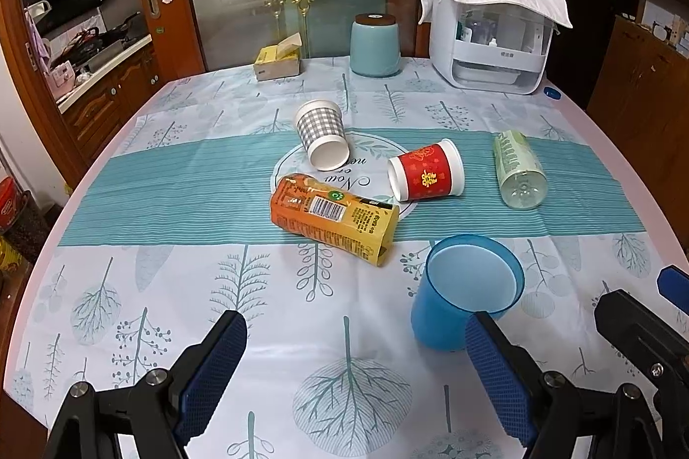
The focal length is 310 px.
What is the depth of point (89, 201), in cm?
39.3
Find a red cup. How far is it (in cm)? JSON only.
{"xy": [426, 172], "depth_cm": 33.0}
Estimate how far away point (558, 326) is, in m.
0.259
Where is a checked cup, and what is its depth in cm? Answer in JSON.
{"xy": [321, 135], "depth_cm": 37.0}
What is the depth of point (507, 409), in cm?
6.9
